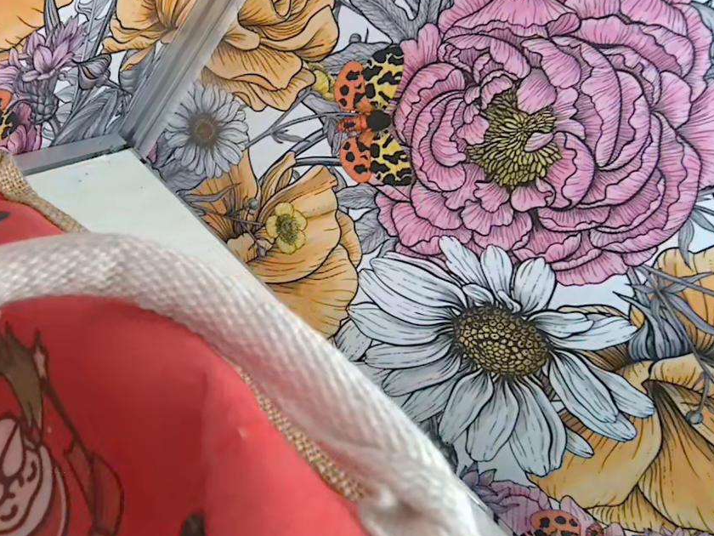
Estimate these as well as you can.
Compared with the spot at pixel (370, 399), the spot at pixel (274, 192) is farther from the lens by 66.1 cm.
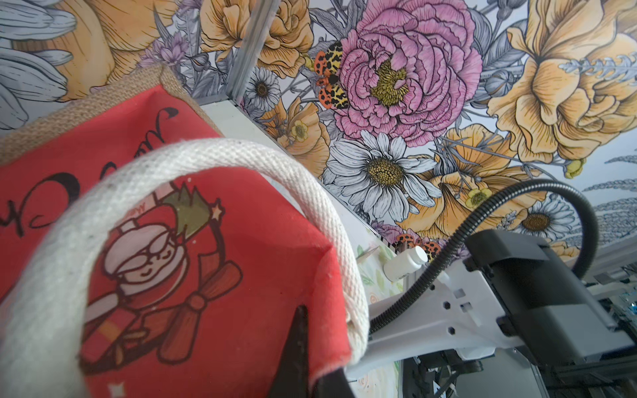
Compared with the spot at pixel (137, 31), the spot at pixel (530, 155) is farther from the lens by 15.0 cm.
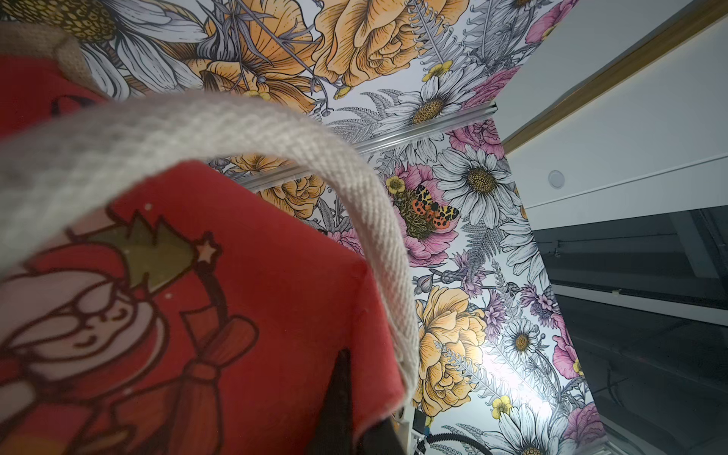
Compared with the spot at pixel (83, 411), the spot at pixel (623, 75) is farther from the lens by 132.4 cm.
